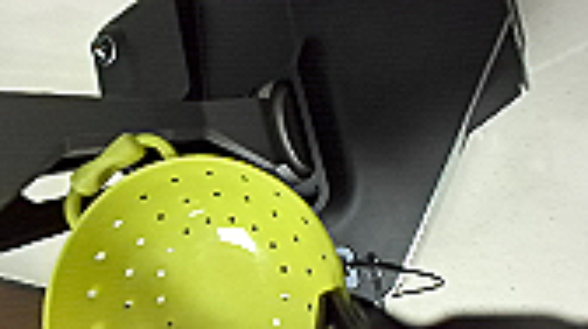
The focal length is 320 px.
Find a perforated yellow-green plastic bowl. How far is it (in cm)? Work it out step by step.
Location: (197, 250)
Edges: (71, 241), (327, 241)
Apparent span = 327 - 71 = 256 px
True span ≈ 12.3 cm
Depth = focal length × true span / apparent span = 320 × 12.3 / 256 = 15.4 cm
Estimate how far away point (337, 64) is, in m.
0.387
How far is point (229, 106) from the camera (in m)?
0.327
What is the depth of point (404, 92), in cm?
36.1
